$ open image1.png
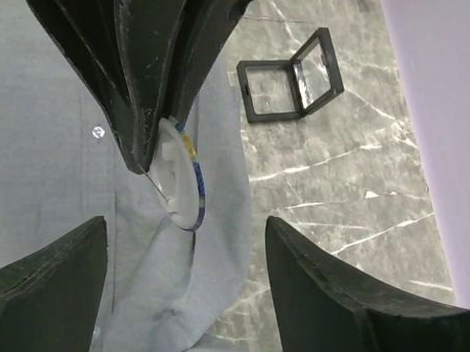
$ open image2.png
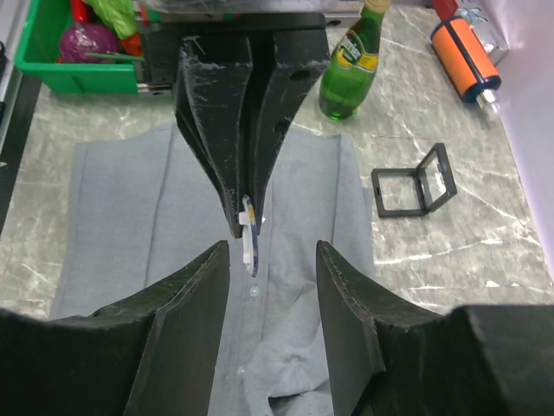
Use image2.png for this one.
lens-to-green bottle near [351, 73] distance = 42.9 centimeters
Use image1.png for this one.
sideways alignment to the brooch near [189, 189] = 0.2 centimeters right
